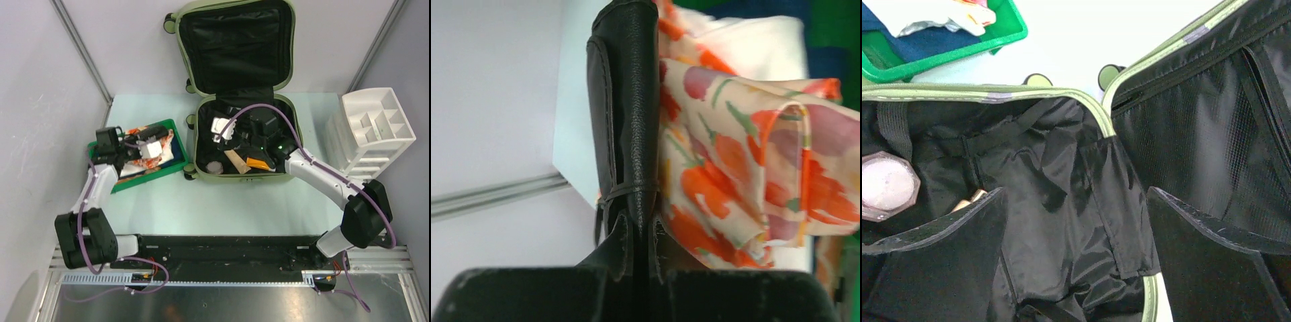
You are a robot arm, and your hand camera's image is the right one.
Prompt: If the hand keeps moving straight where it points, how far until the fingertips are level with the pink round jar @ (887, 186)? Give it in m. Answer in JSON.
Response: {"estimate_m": 0.066}

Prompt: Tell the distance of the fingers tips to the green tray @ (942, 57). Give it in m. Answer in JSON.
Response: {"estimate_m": 0.270}

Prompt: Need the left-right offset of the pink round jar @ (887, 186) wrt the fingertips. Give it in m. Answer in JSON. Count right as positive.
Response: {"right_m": -0.194}

